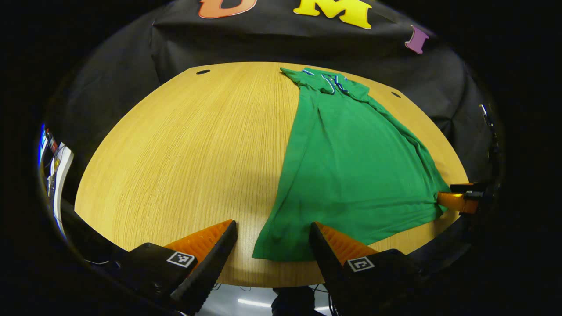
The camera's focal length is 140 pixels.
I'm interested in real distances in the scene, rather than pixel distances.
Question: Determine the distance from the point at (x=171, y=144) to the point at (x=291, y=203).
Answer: roughly 20.1 centimetres

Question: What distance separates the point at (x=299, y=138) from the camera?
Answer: roughly 18.9 centimetres

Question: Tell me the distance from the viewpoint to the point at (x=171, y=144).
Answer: roughly 17.1 centimetres

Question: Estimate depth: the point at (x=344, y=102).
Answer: roughly 26.7 centimetres

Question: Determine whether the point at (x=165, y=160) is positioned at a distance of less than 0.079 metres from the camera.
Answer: no

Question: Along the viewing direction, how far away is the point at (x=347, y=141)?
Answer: roughly 19.6 centimetres

